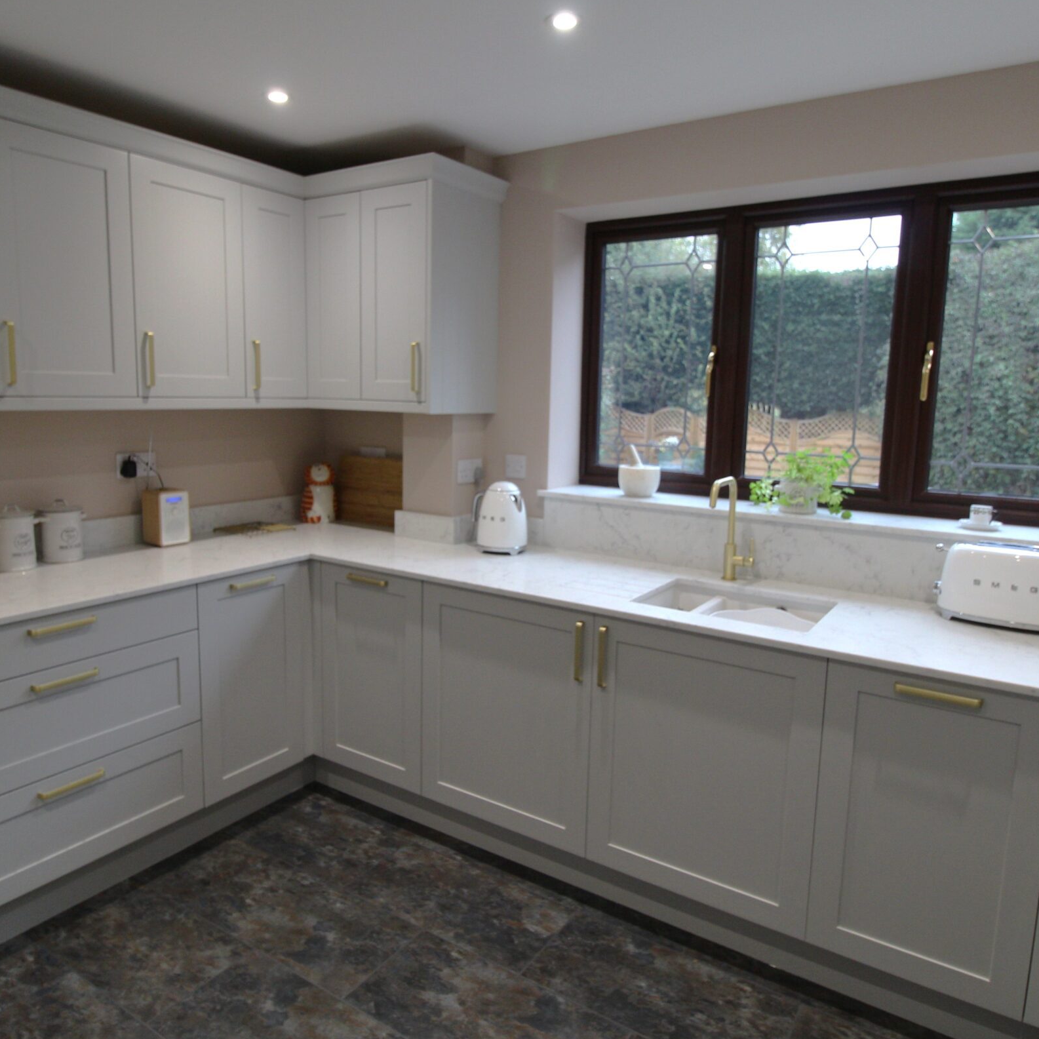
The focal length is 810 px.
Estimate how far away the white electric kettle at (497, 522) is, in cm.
298.8
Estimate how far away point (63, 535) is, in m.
2.688
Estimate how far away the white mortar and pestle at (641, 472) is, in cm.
300.8
